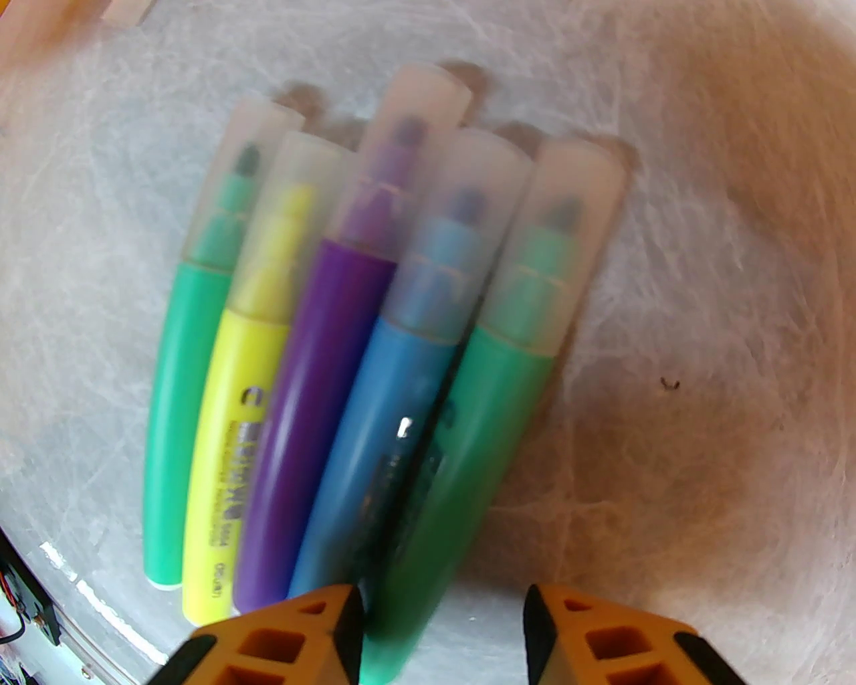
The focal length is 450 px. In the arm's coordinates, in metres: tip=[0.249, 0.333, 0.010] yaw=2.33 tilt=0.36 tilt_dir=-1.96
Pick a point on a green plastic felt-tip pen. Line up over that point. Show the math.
Green plastic felt-tip pen: at (569, 210)
Where the gripper would land: (442, 590)
Offset right in the image ≈ 0.023 m
Offset up in the image ≈ 0.078 m
Image right, in the arm's axes = (cos(yaw), sin(yaw)) = (cos(2.33), sin(2.33)) = (-0.688, 0.725)
Image up, in the arm's axes = (-sin(yaw), cos(yaw)) = (-0.725, -0.688)
Move = offset right · image right + offset up · image up = 0.023 · (-0.688, 0.725) + 0.078 · (-0.725, -0.688) = (-0.072, -0.037) m
Target = tip + move = (0.249, 0.333) + (-0.072, -0.037) = (0.177, 0.296) m
Distance to move = √((-0.072)² + (-0.037)²) = 0.081 m
Lined up to begin with (within 0.02 m)? 0.081 ≥ 0.02, so no
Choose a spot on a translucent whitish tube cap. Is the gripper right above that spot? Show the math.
Translucent whitish tube cap: at (465, 215)
Where the gripper would land: (442, 590)
Offset right in the image ≈ 0.005 m
Offset up in the image ≈ 0.077 m
Image right, in the arm's axes = (cos(yaw), sin(yaw)) = (cos(2.33), sin(2.33)) = (-0.688, 0.725)
Image up, in the arm's axes = (-sin(yaw), cos(yaw)) = (-0.725, -0.688)
Move = offset right · image right + offset up · image up = 0.005 · (-0.688, 0.725) + 0.077 · (-0.725, -0.688) = (-0.059, -0.049) m
Target = tip + move = (0.249, 0.333) + (-0.059, -0.049) = (0.190, 0.284) m
Distance to move = √((-0.059)² + (-0.049)²) = 0.077 m
Lined up (within 0.02 m)? 0.077 ≥ 0.02, so no
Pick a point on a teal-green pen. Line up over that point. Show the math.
Teal-green pen: at (257, 127)
Where the gripper would land: (442, 590)
Offset right in the image ≈ -0.039 m
Offset up in the image ≈ 0.102 m
Image right, in the arm's axes = (cos(yaw), sin(yaw)) = (cos(2.33), sin(2.33)) = (-0.688, 0.725)
Image up, in the arm's axes = (-sin(yaw), cos(yaw)) = (-0.725, -0.688)
Move = offset right · image right + offset up · image up = -0.039 · (-0.688, 0.725) + 0.102 · (-0.725, -0.688) = (-0.047, -0.098) m
Target = tip + move = (0.249, 0.333) + (-0.047, -0.098) = (0.202, 0.235) m
Distance to move = √((-0.047)² + (-0.098)²) = 0.109 m
Lined up to begin with (within 0.02 m)? 0.109 ≥ 0.02, so no
